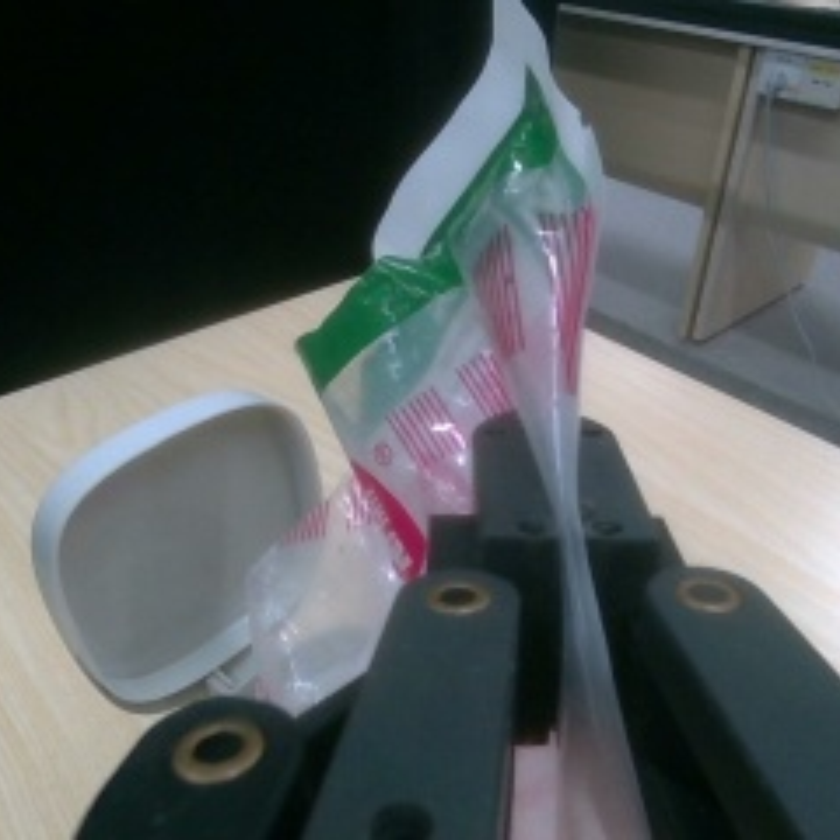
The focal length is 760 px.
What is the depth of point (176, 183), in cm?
61.3
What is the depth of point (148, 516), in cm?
18.0
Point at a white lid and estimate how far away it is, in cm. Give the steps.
Pixel: (169, 509)
Edges: (52, 618), (313, 469)
Apparent size = √((313 - 52)² + (618 - 469)²) = 301 px
Actual size ≈ 7.8 cm
Depth = focal length · actual size / apparent size = 760 · 7.8 / 301 = 19.7 cm
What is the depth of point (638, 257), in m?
2.30
